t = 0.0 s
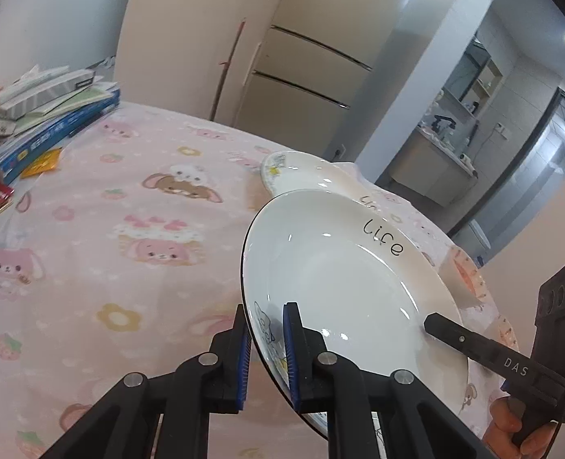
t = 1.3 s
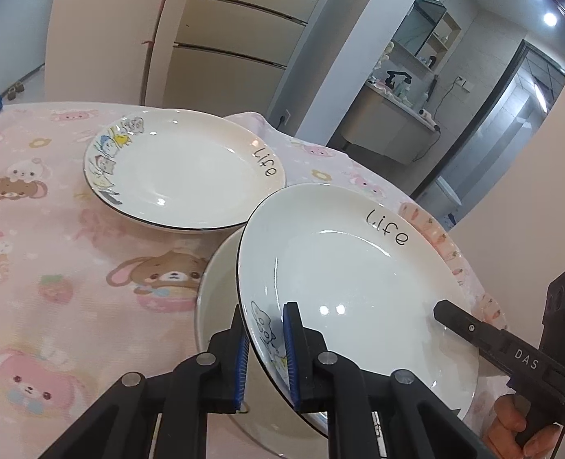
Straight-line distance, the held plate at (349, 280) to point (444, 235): 22 cm.
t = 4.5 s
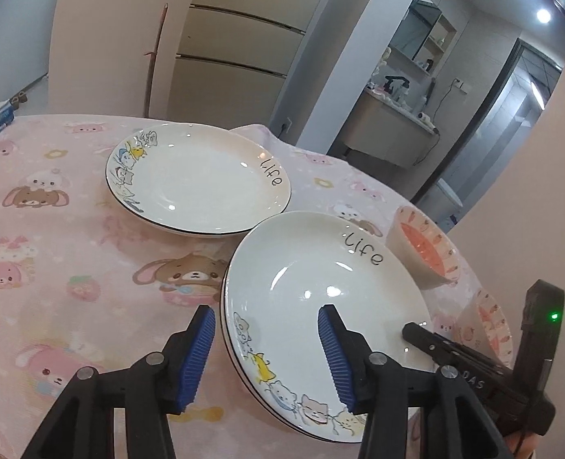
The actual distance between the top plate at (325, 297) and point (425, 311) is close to 11 cm.
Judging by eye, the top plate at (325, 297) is 22 cm from the camera.
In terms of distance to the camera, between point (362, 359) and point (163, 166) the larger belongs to point (163, 166).
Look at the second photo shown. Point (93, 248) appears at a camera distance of 15 cm.
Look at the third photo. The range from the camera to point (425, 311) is 21 cm.
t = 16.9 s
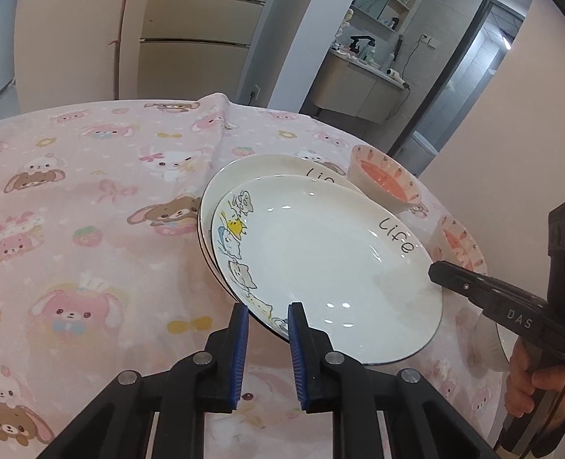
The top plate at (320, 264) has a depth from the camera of 22 cm.
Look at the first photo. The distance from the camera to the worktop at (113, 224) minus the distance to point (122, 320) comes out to 5 cm.
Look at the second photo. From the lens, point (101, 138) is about 19 cm away.
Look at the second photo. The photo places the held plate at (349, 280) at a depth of 17 cm.
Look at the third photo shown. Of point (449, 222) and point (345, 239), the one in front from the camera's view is point (345, 239).
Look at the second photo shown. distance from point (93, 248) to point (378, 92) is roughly 157 cm
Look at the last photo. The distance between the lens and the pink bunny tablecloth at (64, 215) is 18 cm.
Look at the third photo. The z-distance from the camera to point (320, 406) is 14 cm.
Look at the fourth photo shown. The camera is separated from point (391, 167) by 37 cm.
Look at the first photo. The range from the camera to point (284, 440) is 14 cm.
